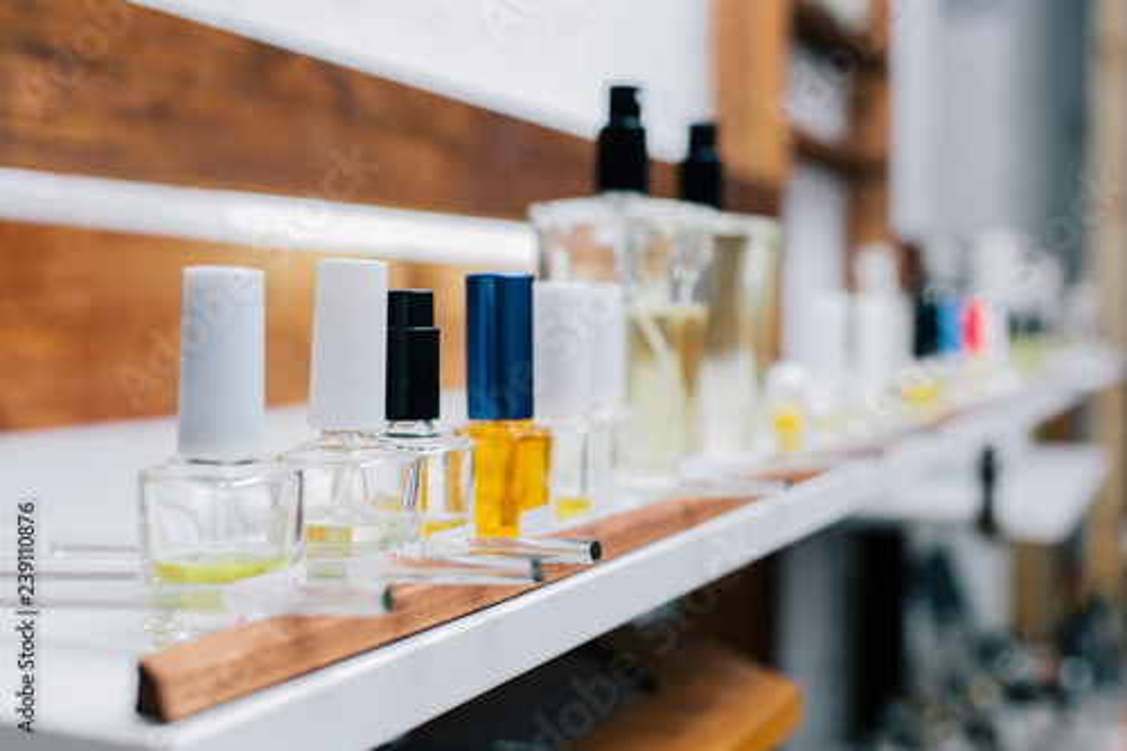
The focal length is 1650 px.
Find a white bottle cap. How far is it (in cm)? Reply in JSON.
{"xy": [222, 361], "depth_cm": 36.0}
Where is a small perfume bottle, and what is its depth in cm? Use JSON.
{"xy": [643, 271], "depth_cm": 54.2}
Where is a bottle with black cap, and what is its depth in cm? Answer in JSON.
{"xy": [731, 303], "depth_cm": 61.0}
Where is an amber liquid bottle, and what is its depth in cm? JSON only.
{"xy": [506, 409], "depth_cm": 42.9}
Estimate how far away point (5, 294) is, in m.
0.442
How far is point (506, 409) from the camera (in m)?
0.429
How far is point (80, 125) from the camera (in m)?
0.461
